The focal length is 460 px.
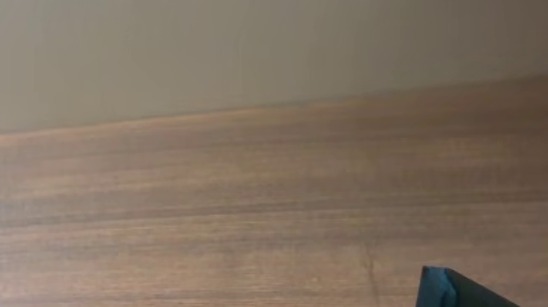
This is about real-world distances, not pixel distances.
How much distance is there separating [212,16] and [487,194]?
360 millimetres

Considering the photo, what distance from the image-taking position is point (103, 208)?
0.451 m

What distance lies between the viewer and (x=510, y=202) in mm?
419

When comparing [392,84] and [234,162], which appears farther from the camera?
[392,84]

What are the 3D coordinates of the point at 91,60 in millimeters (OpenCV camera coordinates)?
(-245, -125, 588)

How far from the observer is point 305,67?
0.615 meters

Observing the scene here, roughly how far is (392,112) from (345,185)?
16.6 centimetres

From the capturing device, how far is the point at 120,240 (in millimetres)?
405

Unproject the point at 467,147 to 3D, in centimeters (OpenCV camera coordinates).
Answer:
(19.3, -0.8, 50.1)

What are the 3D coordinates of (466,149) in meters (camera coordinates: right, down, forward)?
(0.190, -0.005, 0.495)

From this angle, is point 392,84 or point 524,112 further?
point 392,84

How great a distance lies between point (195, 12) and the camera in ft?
1.854

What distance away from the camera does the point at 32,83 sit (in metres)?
0.597

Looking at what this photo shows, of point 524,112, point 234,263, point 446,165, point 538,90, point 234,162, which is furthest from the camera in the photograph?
point 538,90

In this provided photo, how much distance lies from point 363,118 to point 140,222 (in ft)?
0.969

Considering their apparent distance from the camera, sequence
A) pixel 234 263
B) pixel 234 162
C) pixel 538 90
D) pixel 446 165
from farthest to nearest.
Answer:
pixel 538 90, pixel 234 162, pixel 446 165, pixel 234 263

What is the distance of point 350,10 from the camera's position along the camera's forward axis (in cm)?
58.0

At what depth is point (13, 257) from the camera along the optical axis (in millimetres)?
392

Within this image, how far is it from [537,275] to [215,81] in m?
0.412

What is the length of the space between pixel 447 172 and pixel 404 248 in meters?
0.118

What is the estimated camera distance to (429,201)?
42.7cm

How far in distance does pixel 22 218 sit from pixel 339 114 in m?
0.385

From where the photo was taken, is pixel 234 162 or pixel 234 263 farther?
pixel 234 162
